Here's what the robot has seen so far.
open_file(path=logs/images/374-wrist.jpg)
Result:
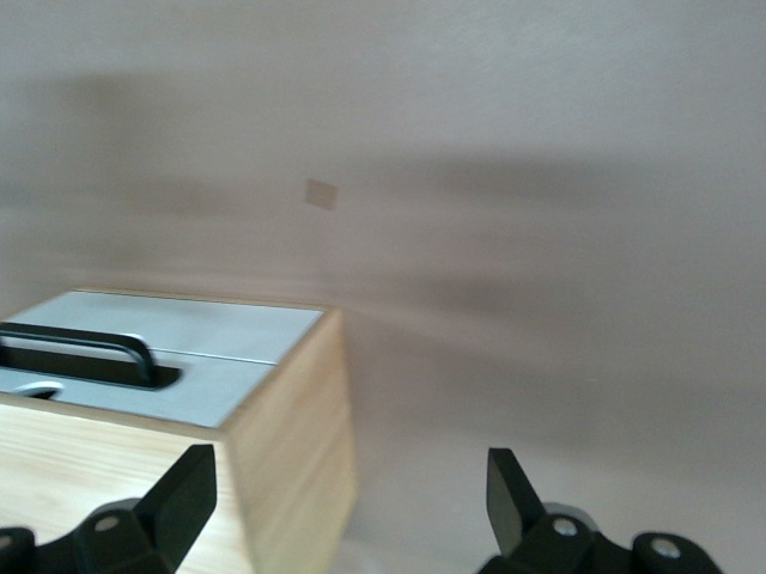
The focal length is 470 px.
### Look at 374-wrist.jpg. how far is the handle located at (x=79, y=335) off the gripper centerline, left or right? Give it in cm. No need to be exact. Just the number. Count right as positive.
-23

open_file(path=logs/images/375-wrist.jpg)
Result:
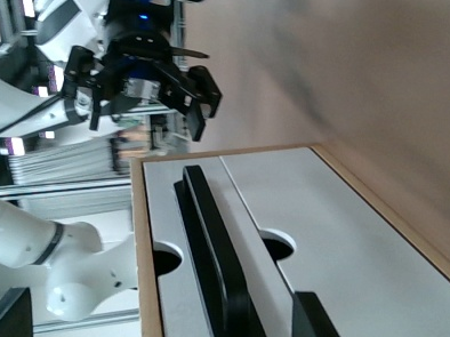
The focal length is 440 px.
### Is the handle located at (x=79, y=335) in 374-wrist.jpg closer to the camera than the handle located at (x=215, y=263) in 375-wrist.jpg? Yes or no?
no

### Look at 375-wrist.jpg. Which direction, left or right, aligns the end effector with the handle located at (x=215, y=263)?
right

